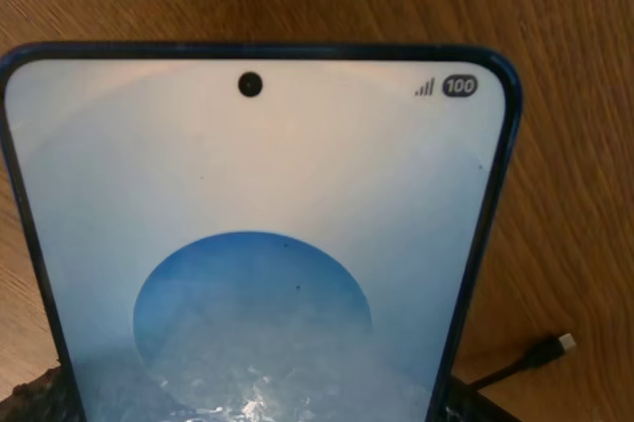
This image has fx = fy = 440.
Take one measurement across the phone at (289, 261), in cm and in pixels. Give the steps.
Physical span: about 7.4 cm
Edges: (33, 260), (478, 263)
Span in pixels = sqrt((478 - 33)^2 + (263 - 260)^2) = 445 px
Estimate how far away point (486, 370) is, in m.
0.247
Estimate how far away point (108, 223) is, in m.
0.069
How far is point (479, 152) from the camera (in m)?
0.062
